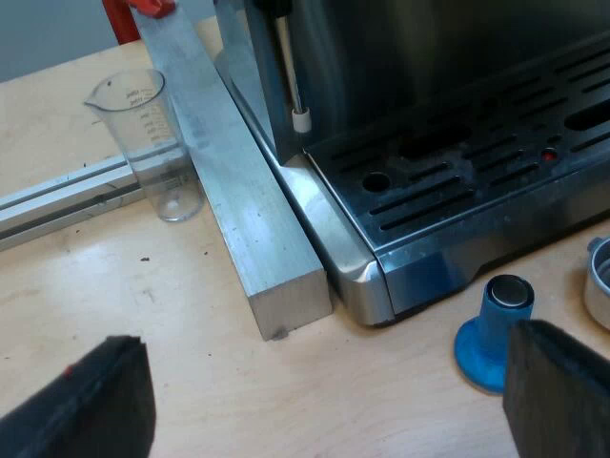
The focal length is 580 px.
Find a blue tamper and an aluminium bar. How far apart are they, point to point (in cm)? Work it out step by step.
Blue tamper: at (496, 329), depth: about 31.4 cm
Aluminium bar: at (238, 200), depth: about 40.5 cm
Difference in the image plane: about 16.9 cm
Depth difference = 40.5 - 31.4 = 9.1 cm
Distance = sqrt(difference in the image plane^2 + depth difference^2) = sqrt(16.9^2 + 9.1^2) = 19.2 cm
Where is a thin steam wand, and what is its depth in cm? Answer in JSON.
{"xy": [297, 95], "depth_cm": 38.4}
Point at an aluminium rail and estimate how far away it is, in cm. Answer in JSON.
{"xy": [57, 196], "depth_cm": 47.0}
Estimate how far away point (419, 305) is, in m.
0.386
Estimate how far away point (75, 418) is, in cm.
8.8
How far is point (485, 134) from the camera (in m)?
0.408
